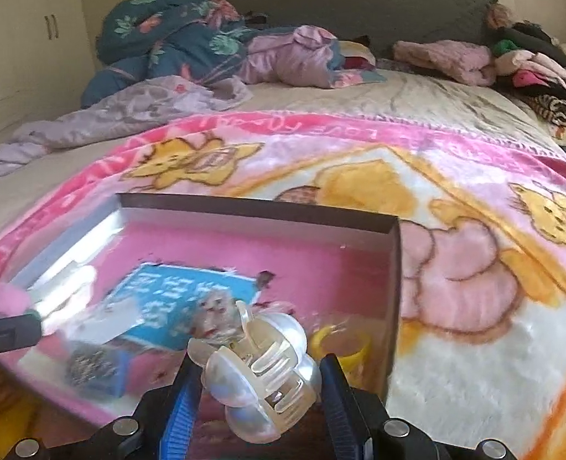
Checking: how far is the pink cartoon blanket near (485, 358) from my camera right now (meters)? Its depth is about 0.190 m.
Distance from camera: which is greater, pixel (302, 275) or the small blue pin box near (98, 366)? Pixel (302, 275) is more distant.
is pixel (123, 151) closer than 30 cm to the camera no
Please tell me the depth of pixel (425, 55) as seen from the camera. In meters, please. 1.303 m or so.
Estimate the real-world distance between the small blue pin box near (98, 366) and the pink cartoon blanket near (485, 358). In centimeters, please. That's roughly 25.4 cm.
